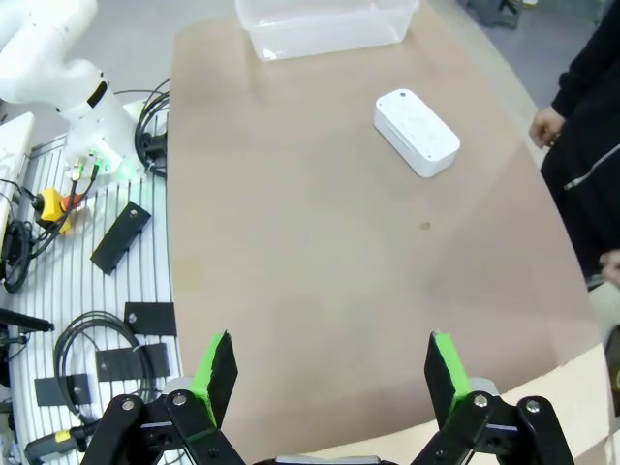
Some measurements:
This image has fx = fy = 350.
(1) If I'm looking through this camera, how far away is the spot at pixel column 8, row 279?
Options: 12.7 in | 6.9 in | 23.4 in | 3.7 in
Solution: 23.4 in
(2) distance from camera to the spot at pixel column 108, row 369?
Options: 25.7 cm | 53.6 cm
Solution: 53.6 cm
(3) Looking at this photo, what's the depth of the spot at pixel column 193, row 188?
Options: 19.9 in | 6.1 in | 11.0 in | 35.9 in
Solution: 19.9 in
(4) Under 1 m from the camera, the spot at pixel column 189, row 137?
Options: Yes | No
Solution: Yes
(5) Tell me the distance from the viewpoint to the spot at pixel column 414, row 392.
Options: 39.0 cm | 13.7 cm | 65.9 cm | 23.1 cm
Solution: 39.0 cm
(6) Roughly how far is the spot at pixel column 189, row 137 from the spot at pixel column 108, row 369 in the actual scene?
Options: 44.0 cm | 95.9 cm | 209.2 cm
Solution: 44.0 cm
